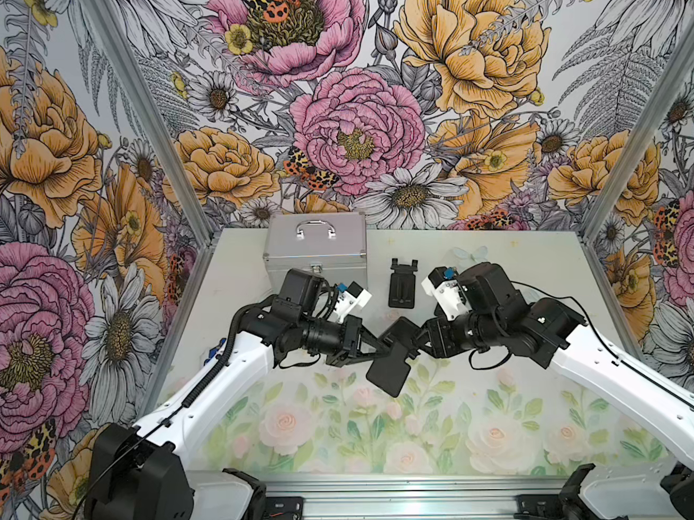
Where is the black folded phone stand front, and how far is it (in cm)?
(402, 283), 102.9 cm
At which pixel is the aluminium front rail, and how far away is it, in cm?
(362, 517), 77.1 cm
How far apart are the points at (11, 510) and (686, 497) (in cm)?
92.3
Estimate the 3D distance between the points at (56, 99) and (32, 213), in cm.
21.3
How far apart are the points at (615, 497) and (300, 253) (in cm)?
77.6
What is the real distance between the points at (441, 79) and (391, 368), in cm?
65.6
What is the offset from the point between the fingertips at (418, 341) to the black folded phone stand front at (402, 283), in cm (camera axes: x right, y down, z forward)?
-1.6, -9.9, 28.6
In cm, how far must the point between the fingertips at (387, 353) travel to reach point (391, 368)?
2.9
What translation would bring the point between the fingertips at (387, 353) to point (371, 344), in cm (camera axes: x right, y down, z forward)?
-2.9, -1.8, -0.7
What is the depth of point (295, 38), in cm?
85.2
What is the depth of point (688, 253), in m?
0.876
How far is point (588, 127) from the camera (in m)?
1.012
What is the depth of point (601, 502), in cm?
61.6
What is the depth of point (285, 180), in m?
1.128
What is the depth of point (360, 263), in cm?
99.5
